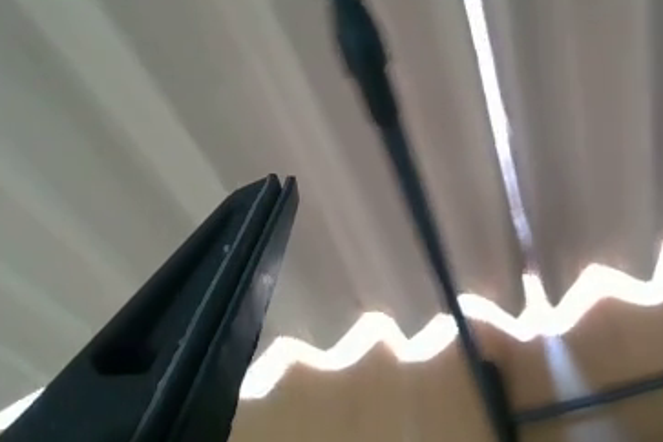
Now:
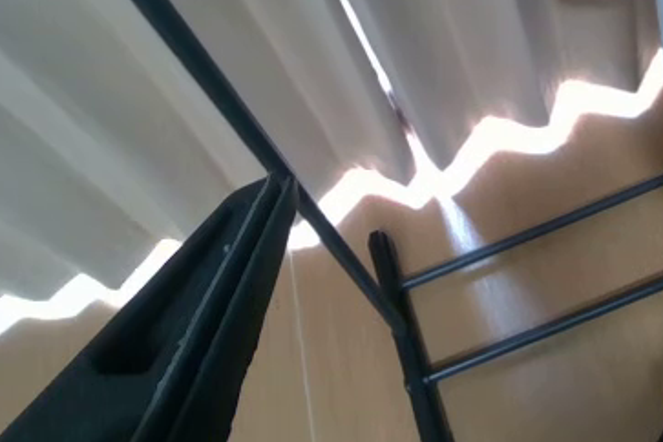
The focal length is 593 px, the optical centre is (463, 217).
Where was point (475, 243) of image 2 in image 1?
[582, 388]
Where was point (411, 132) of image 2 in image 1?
[528, 269]
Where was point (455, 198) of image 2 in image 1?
[562, 337]
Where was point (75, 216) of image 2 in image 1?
hidden
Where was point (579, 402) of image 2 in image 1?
out of view
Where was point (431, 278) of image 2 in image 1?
[540, 417]
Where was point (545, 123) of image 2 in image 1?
[649, 276]
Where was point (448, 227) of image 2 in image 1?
[553, 366]
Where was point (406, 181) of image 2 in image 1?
[516, 314]
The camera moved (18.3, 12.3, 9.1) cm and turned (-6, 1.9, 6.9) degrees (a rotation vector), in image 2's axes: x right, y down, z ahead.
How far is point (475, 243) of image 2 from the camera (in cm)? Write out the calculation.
Same point in image 1: (582, 388)
Lens distortion: small
With the camera's turn undone = (582, 388) rotated by (6, -1.9, -6.9) degrees = (575, 308)
Disparity in x = 575 − 475 = 100 px
Pixels from centre = 575 − 463 = 112 px
Depth = (focal length × move right − pixels from centre × move ahead) ÷ disparity = (593 × 18.3 − 112 × 9.1) ÷ 100 = (10851.9 − 1019.2) ÷ 100 = 9832.7 ÷ 100 = 98.3 cm
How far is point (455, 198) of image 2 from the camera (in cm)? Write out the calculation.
Same point in image 1: (562, 337)
Lens distortion: small
With the camera's turn undone = (562, 337) rotated by (6, -1.9, -6.9) degrees = (550, 262)
Disparity in x = 550 − 455 = 95 px
Pixels from centre = 550 − 463 = 87 px
Depth = (focal length × move right − pixels from centre × move ahead) ÷ disparity = (593 × 18.3 − 87 × 9.1) ÷ 95 = (10851.9 − 791.7) ÷ 95 = 10060.2 ÷ 95 = 105.9 cm
